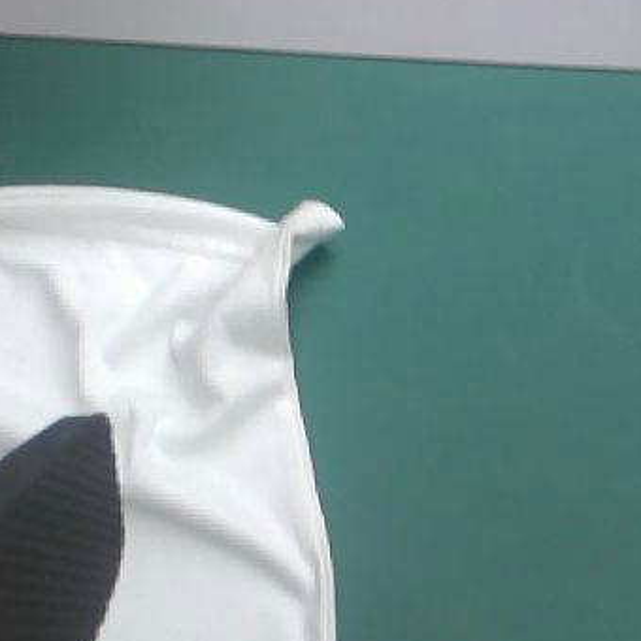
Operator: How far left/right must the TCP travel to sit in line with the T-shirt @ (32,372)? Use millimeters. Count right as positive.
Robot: -158
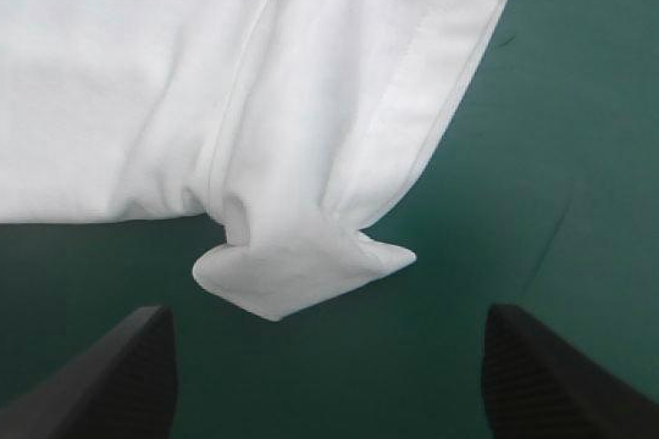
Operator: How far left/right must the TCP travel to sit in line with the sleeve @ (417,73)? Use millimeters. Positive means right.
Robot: 38
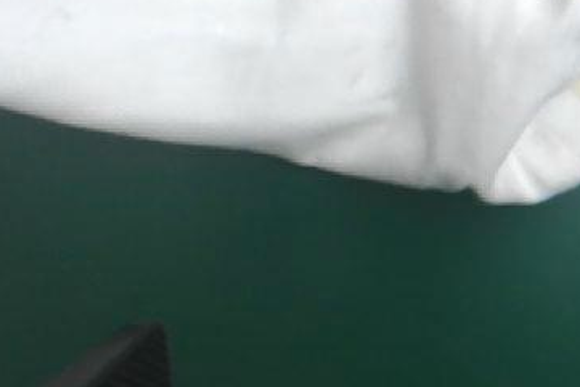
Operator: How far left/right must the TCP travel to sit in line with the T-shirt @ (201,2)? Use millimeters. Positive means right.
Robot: -41
